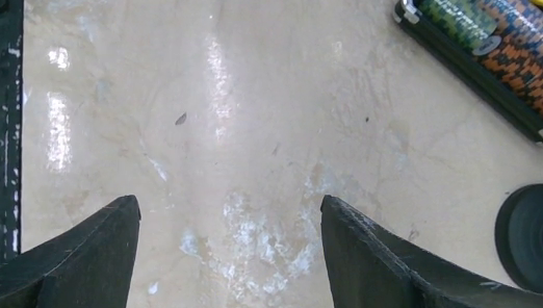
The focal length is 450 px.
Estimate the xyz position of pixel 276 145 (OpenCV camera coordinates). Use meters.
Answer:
(0.003, -0.008, 0.422)

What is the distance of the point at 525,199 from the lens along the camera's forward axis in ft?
1.46

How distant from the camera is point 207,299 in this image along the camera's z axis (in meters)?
0.38

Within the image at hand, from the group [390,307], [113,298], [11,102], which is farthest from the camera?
[11,102]

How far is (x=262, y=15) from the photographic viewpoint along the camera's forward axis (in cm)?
44.7

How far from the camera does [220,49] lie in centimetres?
43.1

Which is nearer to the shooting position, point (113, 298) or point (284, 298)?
point (113, 298)

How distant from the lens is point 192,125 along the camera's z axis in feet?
1.35

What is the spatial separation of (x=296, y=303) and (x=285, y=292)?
0.044 ft

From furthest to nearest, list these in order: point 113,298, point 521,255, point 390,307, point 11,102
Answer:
point 521,255, point 11,102, point 113,298, point 390,307

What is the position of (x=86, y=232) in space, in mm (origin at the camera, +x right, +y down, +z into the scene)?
(-45, 19, 106)

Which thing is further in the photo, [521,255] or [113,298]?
[521,255]

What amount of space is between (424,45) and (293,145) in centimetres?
17.1

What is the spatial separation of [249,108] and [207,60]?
6.1 centimetres

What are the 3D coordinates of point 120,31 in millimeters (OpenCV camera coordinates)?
(-144, -115, 415)

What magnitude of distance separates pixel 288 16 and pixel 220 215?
0.685 ft

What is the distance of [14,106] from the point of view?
0.38 m

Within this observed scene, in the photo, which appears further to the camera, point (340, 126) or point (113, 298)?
point (340, 126)

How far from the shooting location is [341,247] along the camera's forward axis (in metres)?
0.13

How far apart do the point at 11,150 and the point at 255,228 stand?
223 mm

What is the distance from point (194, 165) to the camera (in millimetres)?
403

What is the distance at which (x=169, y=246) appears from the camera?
0.38m

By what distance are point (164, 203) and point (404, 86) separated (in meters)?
0.26
